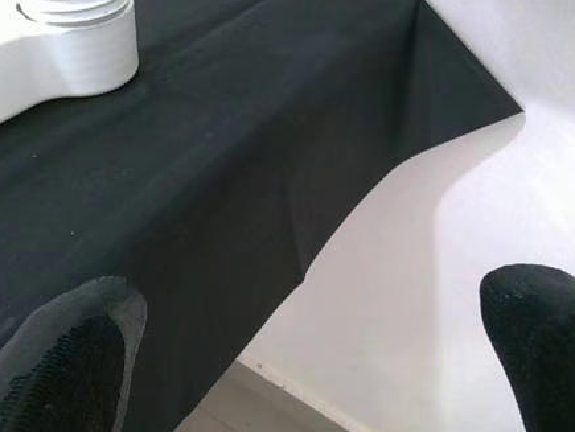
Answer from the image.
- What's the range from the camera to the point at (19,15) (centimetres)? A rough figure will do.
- ~27 cm
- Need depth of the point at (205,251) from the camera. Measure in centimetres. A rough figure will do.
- ~26 cm
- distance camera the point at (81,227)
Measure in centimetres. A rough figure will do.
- ~23 cm
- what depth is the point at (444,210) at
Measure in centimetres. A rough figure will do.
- ~51 cm
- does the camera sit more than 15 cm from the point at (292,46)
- yes
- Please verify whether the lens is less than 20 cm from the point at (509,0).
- no
